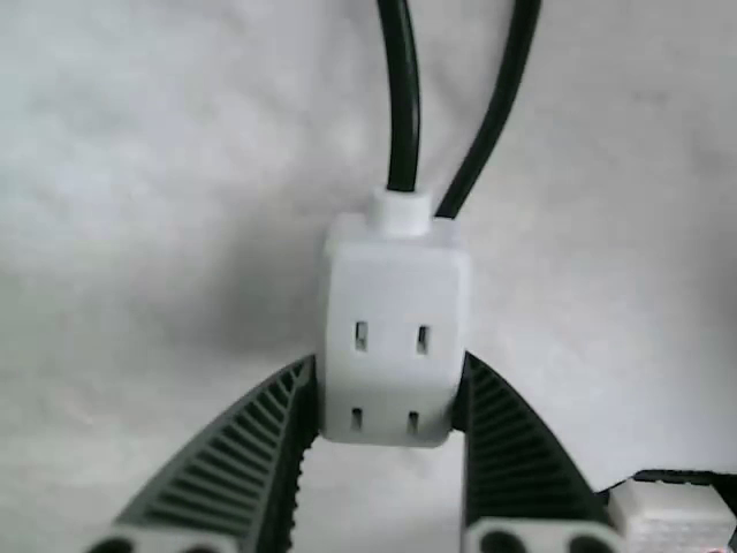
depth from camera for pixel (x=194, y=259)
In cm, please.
Somewhere near 11.1 centimetres.

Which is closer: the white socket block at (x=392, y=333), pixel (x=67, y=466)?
That would be the white socket block at (x=392, y=333).

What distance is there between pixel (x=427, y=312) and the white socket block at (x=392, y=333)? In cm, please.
About 0.8 centimetres.

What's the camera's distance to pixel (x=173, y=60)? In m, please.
Roughly 0.084 metres from the viewpoint.

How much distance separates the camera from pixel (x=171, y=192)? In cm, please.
Roughly 10.0 centimetres from the viewpoint.

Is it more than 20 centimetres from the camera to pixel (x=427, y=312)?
No

